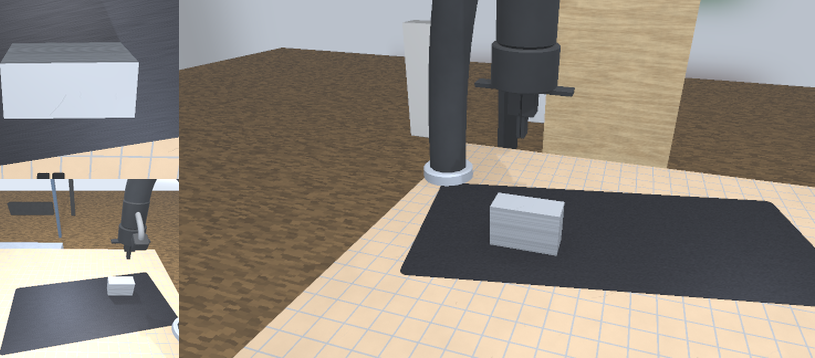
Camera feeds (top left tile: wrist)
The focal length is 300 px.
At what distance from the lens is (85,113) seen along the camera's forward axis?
217mm

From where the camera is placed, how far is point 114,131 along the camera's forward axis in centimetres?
29.5

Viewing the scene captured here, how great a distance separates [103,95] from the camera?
0.213m

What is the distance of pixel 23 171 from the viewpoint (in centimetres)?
30.3
